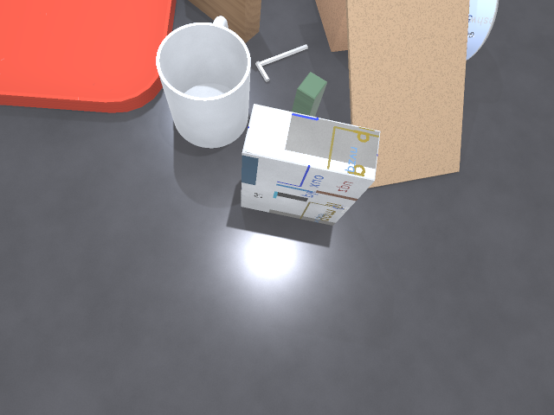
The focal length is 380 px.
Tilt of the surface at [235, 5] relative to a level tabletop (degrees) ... 90
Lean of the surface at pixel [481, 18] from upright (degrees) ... 44
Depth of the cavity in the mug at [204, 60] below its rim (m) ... 0.08
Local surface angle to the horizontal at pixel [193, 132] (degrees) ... 90
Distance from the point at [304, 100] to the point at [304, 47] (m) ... 0.11
